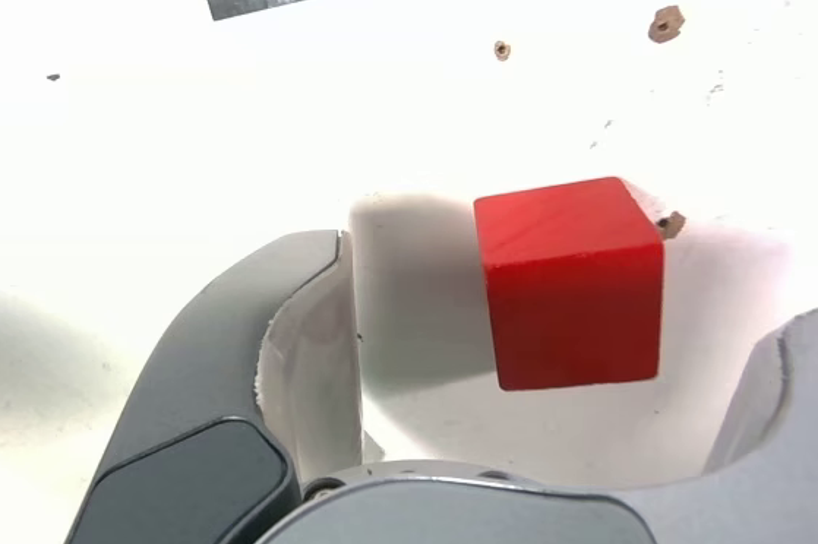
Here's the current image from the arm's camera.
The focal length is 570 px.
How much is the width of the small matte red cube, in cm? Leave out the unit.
3.9
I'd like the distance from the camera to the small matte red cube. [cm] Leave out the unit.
13.2
